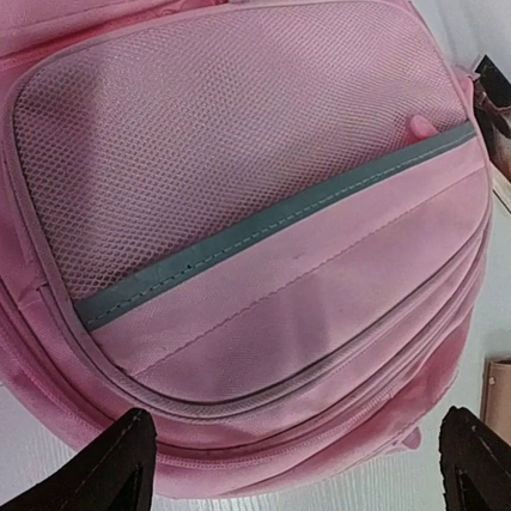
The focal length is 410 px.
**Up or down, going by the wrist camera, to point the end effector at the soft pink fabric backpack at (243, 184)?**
up

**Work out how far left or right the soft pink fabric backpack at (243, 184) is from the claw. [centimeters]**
2.2 cm to the left

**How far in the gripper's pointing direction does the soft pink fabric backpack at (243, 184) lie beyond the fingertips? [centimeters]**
about 7.4 cm

